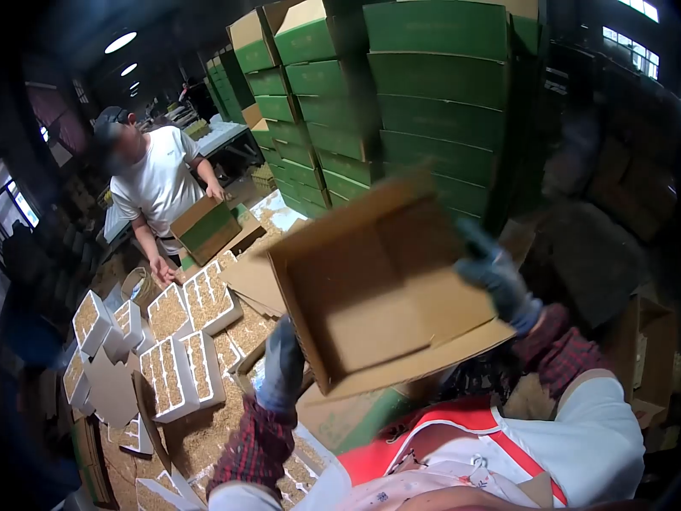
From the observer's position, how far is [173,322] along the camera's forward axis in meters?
0.817

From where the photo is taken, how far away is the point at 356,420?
606 millimetres

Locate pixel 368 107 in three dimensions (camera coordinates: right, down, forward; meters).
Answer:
(0.056, -0.310, 0.482)

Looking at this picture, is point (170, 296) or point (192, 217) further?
point (192, 217)

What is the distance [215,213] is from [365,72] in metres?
0.895

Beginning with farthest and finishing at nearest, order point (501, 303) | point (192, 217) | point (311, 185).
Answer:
point (192, 217)
point (311, 185)
point (501, 303)

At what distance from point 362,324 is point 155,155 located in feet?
4.019

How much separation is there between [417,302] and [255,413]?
10.60 inches

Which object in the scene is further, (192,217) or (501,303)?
(192,217)

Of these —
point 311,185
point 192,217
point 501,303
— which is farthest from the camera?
point 192,217

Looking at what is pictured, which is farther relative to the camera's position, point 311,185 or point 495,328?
point 311,185

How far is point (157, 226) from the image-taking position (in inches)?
43.26

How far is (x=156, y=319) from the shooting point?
0.840 meters

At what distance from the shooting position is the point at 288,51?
468mm

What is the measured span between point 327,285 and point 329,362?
0.111m

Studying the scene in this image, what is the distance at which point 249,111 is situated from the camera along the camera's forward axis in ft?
2.825

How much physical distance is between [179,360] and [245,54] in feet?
3.010

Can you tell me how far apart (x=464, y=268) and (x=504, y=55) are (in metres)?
0.336

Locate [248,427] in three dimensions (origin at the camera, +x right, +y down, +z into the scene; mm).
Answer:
(-134, 247, 298)

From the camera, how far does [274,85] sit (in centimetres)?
60.0

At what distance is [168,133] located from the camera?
974mm

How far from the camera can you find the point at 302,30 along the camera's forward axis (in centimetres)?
39.3

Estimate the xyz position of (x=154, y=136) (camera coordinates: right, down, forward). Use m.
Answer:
(-0.904, -0.559, 0.919)
